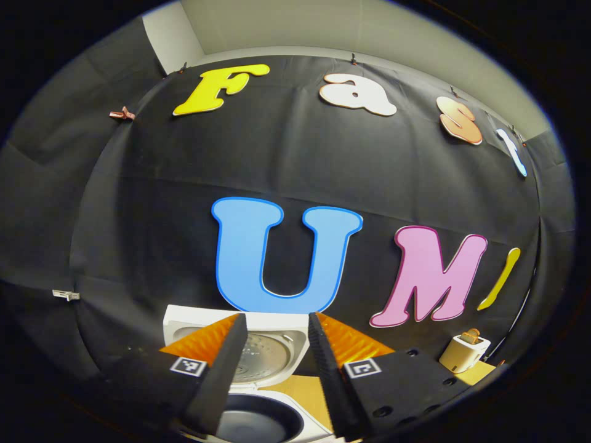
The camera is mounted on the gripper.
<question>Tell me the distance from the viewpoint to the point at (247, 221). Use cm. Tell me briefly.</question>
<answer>Maybe 40.7 cm.</answer>
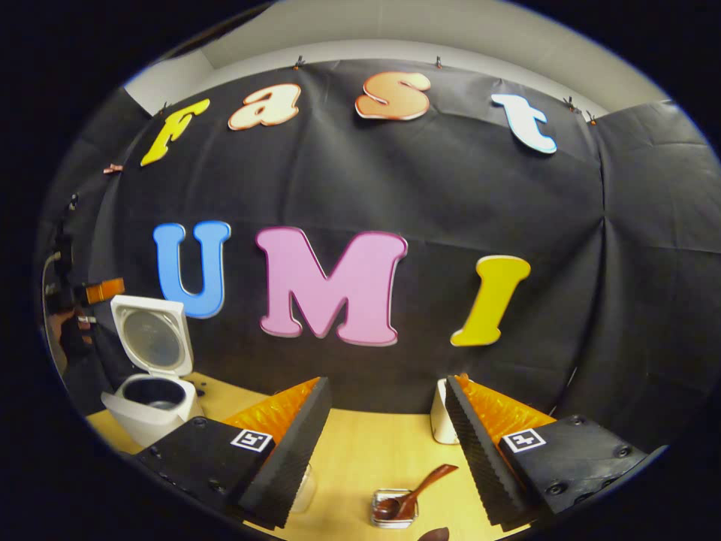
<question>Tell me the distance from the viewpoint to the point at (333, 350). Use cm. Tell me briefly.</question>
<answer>Maybe 65.1 cm.</answer>
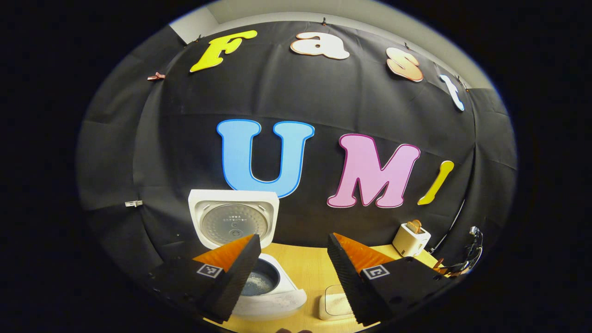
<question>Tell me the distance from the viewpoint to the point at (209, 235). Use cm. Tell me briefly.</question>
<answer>Maybe 33.1 cm.</answer>
